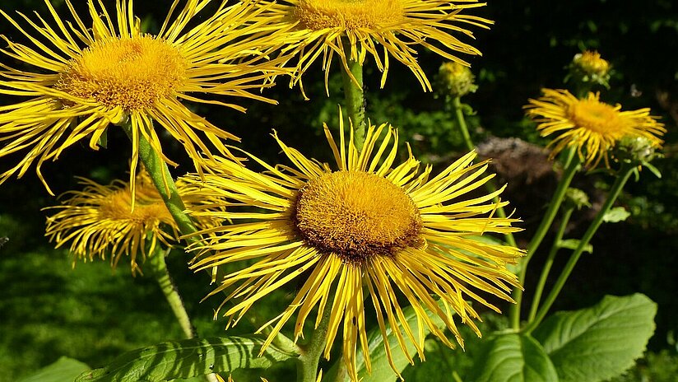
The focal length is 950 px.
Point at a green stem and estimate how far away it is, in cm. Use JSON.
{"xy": [543, 230], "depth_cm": 51.0}
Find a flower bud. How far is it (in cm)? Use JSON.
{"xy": [589, 69], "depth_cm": 54.8}
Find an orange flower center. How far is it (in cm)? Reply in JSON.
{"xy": [125, 73], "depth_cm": 33.0}
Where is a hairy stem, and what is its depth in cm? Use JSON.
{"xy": [178, 207], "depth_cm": 33.4}
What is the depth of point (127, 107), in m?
0.33
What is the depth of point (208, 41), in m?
0.35
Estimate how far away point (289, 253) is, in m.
0.34
